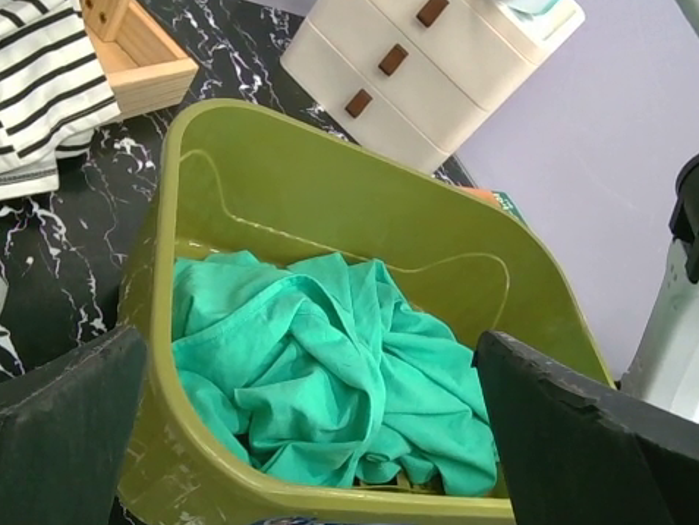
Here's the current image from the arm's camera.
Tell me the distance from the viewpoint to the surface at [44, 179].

43.6 cm

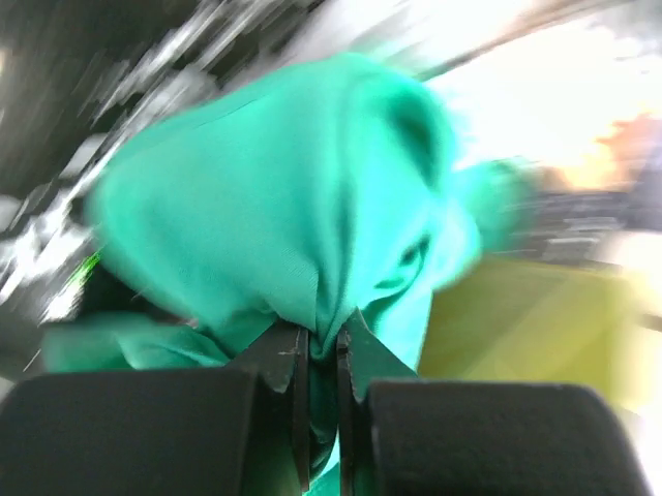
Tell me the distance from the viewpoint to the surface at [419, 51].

28.8 cm

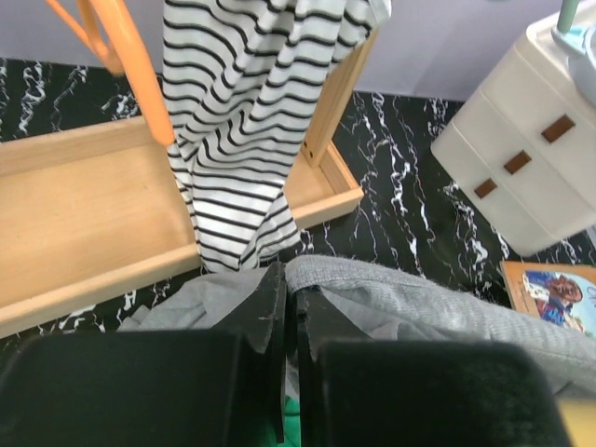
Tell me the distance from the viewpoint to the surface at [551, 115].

49.7 cm

